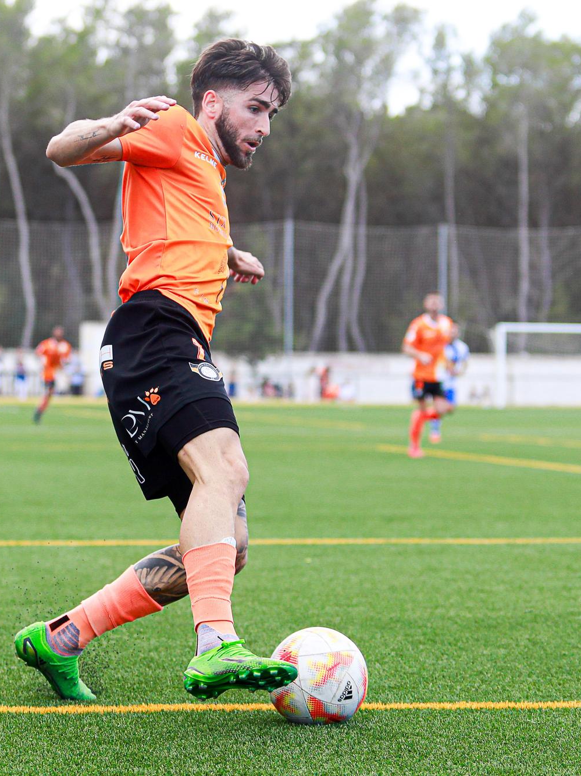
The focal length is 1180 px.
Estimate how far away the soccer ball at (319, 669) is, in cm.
325.8
